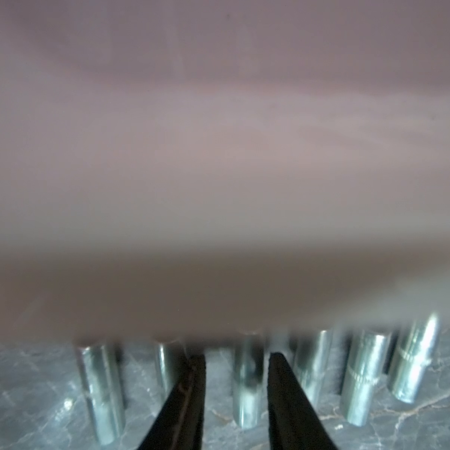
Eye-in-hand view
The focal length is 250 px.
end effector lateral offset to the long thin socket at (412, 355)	2.7 inches to the right
